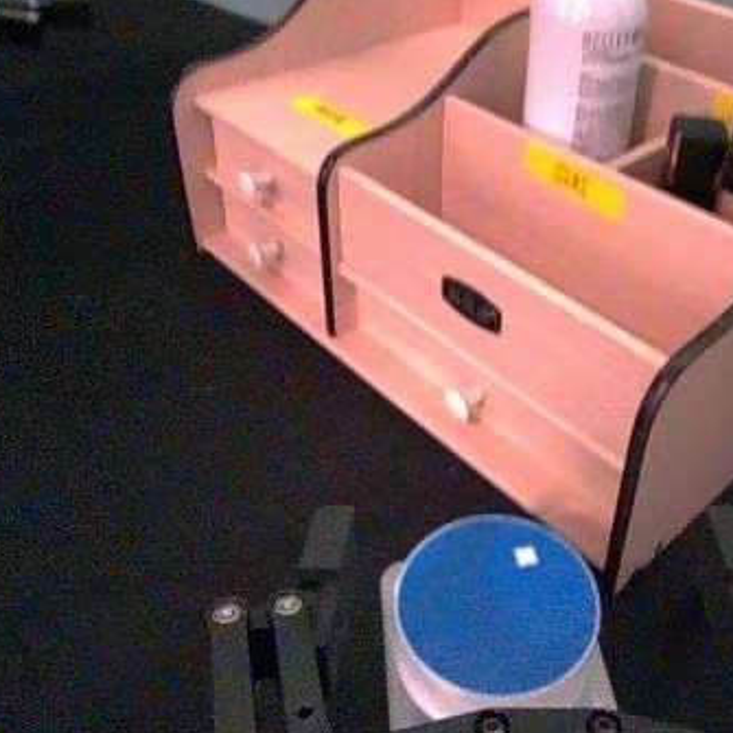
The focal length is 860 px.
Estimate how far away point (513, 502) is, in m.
0.319
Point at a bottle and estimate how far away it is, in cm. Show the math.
Position in the image: (589, 3)
Edges: (531, 11), (644, 26)
Span in pixels = sqrt((644 - 531)**2 + (26 - 11)**2) = 114 px
Actual span ~ 4.2 cm
Depth = focal length * actual span / span in pixels = 860 * 4.2 / 114 = 31.7 cm
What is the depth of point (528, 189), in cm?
34.7
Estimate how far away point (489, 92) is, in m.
0.383
